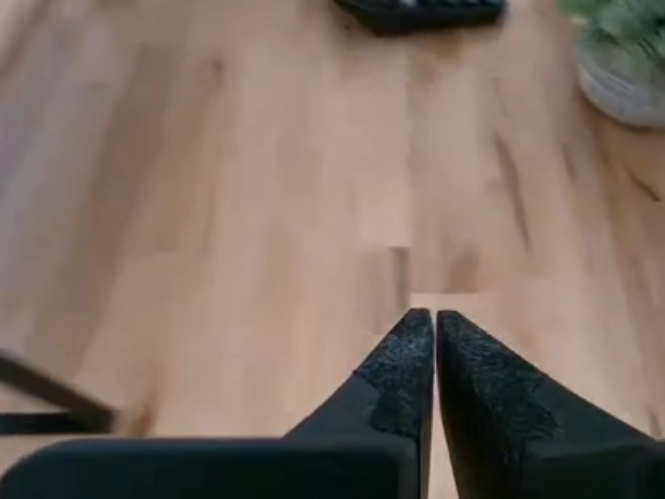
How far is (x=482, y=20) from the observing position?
0.398 meters

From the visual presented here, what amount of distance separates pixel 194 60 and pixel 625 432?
0.425m

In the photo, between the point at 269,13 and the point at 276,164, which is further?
the point at 269,13

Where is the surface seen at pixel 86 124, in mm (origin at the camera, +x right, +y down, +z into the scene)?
(-177, -91, 397)

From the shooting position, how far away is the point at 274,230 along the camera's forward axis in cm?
32.5

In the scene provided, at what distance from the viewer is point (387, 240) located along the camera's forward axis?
0.310 m

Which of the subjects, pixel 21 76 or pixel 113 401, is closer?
pixel 113 401

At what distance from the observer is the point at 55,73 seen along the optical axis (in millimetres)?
434

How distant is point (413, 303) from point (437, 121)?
138 millimetres

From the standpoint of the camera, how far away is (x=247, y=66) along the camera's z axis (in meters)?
0.408

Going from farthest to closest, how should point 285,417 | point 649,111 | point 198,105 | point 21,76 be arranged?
point 21,76 → point 198,105 → point 649,111 → point 285,417

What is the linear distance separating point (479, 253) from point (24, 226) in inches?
11.33

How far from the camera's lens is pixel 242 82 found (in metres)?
0.400

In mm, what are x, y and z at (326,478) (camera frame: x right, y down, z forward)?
(0, 16, 36)

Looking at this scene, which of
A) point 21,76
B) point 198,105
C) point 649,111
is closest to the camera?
point 649,111

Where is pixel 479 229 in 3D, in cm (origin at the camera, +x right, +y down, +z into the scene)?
(8.8, -1.2, 30.5)

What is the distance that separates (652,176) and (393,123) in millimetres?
172

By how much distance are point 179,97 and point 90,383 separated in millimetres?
215

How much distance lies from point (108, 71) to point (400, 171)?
25.3 cm

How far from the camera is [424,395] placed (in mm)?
68

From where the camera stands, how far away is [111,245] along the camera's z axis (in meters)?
0.337

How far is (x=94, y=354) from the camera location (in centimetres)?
30.0

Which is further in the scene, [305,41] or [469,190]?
[305,41]
